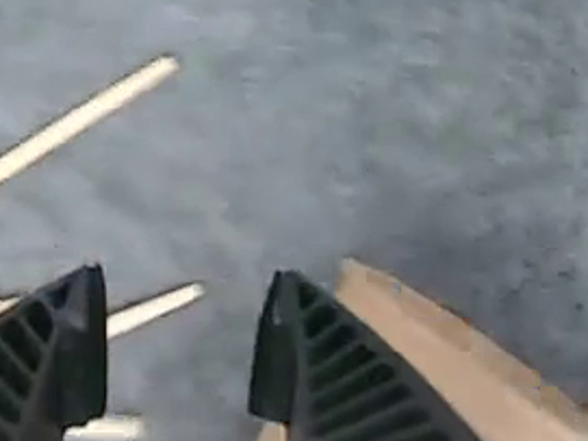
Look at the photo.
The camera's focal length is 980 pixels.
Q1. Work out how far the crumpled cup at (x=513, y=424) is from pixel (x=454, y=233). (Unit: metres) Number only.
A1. 0.08

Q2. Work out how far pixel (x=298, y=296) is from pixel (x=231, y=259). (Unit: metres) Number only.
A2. 0.16

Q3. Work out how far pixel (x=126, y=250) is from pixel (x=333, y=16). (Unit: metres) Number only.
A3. 0.09

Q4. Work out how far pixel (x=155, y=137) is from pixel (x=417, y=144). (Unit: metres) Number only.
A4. 0.08

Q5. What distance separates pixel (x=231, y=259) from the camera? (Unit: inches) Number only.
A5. 11

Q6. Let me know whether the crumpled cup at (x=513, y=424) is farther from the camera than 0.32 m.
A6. no

